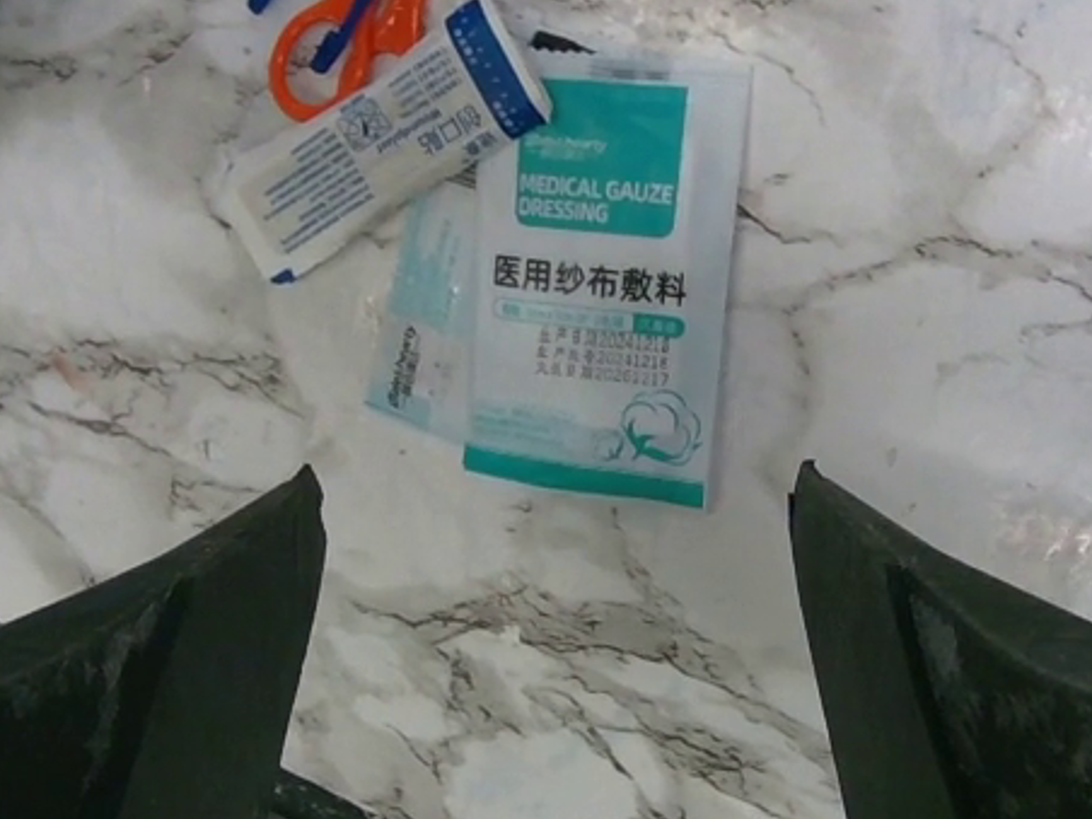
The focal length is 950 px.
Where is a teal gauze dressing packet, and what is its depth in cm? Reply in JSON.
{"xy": [612, 206], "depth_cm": 20.5}
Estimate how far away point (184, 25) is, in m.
0.23
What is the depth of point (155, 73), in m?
0.24
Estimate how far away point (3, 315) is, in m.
0.27
